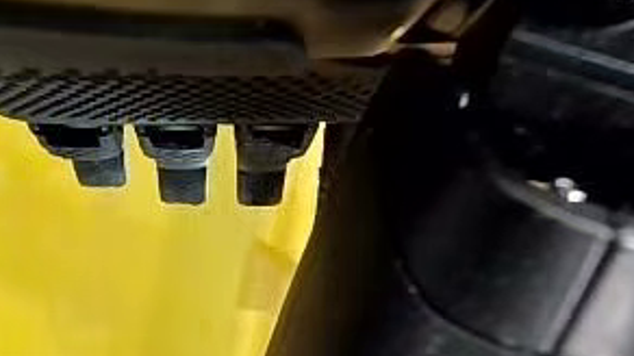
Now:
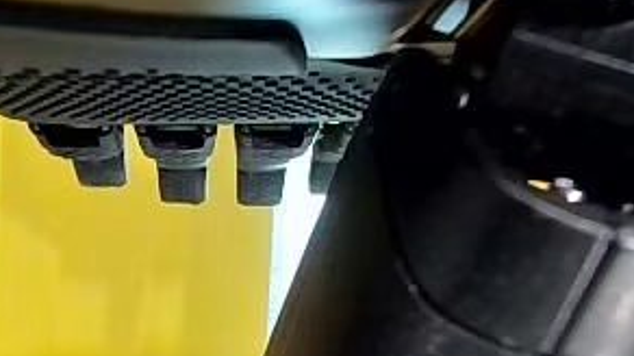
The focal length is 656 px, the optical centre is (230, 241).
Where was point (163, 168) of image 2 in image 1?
on the gripper
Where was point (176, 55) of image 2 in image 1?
on the gripper
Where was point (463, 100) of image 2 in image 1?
on the gripper
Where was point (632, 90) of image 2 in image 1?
on the gripper
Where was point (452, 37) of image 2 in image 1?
on the gripper
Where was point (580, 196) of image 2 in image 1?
on the gripper
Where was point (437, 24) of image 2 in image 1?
on the gripper
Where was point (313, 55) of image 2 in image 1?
on the gripper
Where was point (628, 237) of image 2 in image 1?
on the gripper
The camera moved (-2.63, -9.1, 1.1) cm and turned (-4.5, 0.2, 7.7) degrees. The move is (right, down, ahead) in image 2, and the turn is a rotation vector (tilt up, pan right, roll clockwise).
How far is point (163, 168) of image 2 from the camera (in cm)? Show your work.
Match in image 1: it moves with the camera, so can't triangulate
Depth ≈ 17.2 cm
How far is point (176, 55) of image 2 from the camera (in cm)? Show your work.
Match in image 1: it moves with the camera, so can't triangulate
Depth ≈ 7.3 cm
